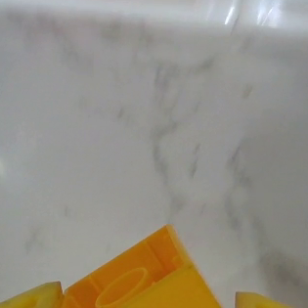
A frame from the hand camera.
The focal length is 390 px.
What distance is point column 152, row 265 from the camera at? 8 cm.
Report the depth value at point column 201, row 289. 7 cm.
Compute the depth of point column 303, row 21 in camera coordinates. 15 cm.
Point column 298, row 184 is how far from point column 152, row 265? 11 cm.
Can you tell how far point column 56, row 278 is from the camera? 17 cm.
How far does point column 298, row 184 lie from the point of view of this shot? 17 cm.
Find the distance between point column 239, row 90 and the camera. 18 cm.
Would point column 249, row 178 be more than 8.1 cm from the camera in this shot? Yes.
